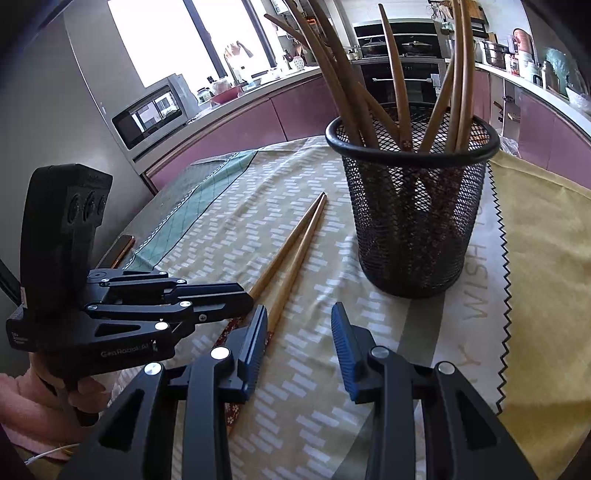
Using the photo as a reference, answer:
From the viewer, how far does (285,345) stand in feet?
0.46

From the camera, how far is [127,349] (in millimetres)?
78

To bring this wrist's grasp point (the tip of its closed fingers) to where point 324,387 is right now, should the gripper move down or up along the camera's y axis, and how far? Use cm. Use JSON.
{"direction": "down", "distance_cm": 3.9}

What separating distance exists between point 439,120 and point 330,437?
190 mm

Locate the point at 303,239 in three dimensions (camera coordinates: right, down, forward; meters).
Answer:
(0.005, -0.014, 0.192)

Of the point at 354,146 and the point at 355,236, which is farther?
the point at 355,236

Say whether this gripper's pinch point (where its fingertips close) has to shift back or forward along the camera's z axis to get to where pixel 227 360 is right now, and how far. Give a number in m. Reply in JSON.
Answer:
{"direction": "back", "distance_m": 0.054}

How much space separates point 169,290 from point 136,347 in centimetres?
7.0

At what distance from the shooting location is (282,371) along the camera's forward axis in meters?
0.13

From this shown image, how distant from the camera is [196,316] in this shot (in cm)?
12.6

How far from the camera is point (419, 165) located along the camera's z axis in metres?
0.07

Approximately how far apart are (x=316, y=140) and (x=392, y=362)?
1.077 ft

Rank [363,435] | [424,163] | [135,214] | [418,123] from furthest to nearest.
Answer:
[135,214], [418,123], [363,435], [424,163]

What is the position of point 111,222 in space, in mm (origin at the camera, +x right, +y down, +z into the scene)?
(-507, -90, 460)

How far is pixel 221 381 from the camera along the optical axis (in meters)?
0.07

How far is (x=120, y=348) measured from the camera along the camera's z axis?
0.07 meters

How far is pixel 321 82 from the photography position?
130.2 cm

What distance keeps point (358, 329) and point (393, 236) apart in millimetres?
49

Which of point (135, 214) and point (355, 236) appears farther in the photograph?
point (135, 214)

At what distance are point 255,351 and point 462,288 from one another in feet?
0.44

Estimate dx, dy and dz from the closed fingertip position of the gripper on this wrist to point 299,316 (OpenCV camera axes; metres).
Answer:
(0.000, 0.005, 0.022)

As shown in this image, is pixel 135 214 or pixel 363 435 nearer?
pixel 363 435

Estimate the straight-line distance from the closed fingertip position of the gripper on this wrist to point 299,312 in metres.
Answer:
0.02

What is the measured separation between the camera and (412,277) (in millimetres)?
122

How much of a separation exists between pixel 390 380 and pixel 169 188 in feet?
1.75

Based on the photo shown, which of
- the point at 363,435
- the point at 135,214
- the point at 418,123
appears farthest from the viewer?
the point at 135,214

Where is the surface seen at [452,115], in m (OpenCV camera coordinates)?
(0.087, -0.079, 0.086)
